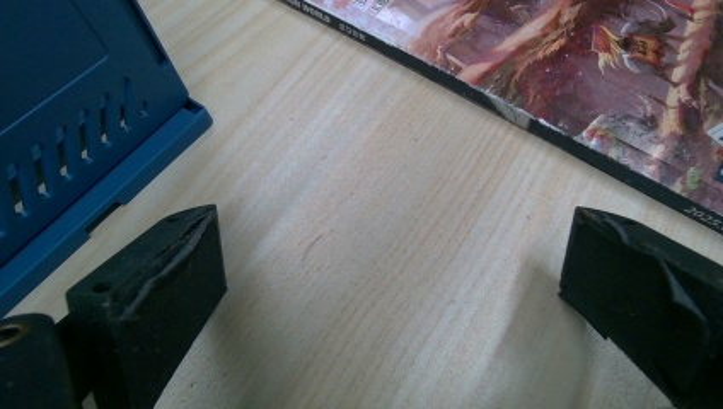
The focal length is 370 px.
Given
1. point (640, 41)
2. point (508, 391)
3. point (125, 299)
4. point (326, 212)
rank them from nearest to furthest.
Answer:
point (125, 299) → point (508, 391) → point (326, 212) → point (640, 41)

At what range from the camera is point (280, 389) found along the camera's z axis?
86 millimetres

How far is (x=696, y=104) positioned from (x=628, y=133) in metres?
0.029

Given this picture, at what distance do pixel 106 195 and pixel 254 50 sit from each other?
0.071m

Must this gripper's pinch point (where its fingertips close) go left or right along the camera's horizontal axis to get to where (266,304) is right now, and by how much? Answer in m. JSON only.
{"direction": "left", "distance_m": 0.034}

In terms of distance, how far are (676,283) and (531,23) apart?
0.109 meters

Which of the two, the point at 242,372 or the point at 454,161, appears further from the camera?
the point at 454,161

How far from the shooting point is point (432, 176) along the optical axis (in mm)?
112

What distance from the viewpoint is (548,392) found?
86 mm

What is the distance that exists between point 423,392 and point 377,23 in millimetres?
123

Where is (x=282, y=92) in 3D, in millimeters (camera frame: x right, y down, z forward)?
(-27, -38, 127)

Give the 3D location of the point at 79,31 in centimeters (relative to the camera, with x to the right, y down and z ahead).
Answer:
(-6.7, -4.1, 8.7)

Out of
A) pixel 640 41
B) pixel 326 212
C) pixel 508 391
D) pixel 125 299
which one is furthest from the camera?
pixel 640 41

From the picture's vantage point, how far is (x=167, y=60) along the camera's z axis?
11.0 centimetres

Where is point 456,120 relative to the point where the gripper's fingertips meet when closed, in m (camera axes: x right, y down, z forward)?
(0.022, -0.035, 0.008)

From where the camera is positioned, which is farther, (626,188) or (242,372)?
(626,188)

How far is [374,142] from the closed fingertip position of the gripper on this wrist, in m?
0.028

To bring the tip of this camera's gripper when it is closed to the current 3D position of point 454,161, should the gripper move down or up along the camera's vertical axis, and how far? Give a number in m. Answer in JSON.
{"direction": "up", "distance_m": 0.021}

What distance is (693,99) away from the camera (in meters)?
0.121

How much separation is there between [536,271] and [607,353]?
0.025 metres

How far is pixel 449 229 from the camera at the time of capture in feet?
0.343

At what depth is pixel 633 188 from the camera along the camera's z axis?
111mm

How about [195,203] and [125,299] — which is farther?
[195,203]

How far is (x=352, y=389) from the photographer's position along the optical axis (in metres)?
0.086

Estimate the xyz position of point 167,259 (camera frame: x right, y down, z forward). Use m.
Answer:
(-0.034, 0.010, 0.065)

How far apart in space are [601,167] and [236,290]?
0.374ft

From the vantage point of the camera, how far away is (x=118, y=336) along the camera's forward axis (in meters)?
0.052
